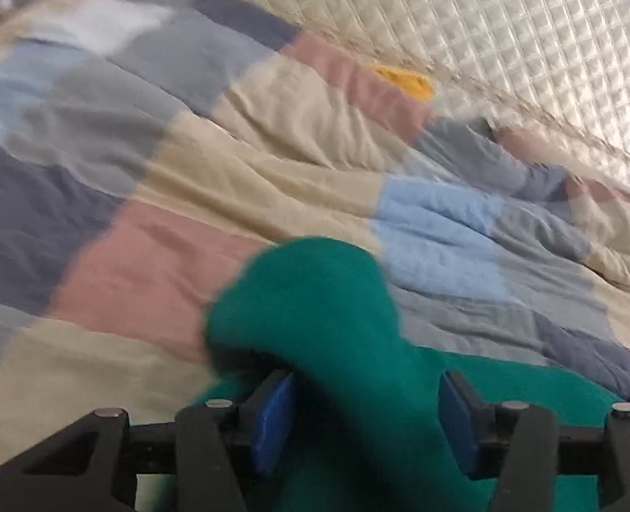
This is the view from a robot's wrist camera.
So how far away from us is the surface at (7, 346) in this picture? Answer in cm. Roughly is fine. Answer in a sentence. That's 27 centimetres.
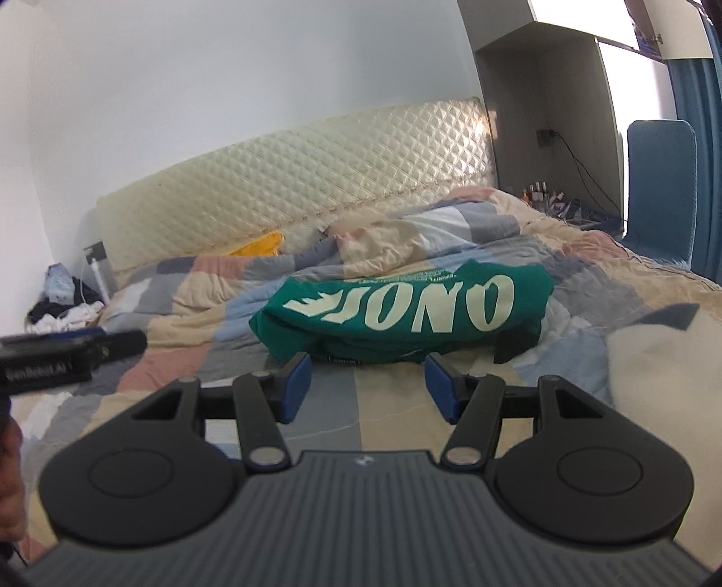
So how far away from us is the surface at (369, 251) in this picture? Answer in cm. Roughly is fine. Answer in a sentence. That's 112 centimetres.
